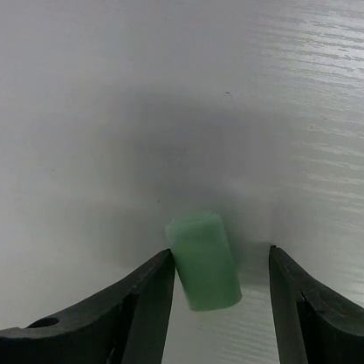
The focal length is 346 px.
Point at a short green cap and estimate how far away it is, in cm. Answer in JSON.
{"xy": [203, 260], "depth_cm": 14.6}
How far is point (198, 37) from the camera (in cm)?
13.1
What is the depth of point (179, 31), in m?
0.13
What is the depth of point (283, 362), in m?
0.11
